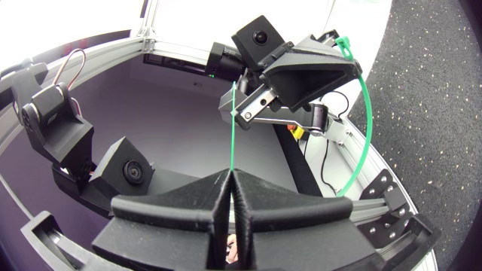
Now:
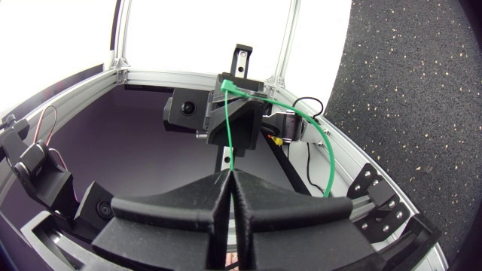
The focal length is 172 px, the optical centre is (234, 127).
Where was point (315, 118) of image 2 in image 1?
[339, 117]
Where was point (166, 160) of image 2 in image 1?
[175, 138]
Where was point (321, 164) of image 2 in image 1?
[337, 164]
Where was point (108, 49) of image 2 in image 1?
[138, 16]
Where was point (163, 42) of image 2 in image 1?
[195, 18]
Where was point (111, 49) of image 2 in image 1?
[141, 16]
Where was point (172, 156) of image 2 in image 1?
[181, 134]
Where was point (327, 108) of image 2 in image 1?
[352, 109]
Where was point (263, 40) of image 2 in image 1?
[296, 33]
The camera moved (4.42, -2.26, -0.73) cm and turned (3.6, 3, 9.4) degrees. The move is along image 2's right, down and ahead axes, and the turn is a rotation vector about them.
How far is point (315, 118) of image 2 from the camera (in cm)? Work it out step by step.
In image 1: (339, 117)
Lens distortion: too large to triangulate
Depth ≈ 45.6 cm
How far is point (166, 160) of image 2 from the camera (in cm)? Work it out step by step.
In image 1: (175, 138)
Lens distortion: small
With the camera's turn undone = (175, 138) rotated by (-3.6, -3, -9.4) degrees = (168, 160)
Shift in x = 168 - 166 = 2 px, too small to triangulate
Depth ≈ 168.9 cm
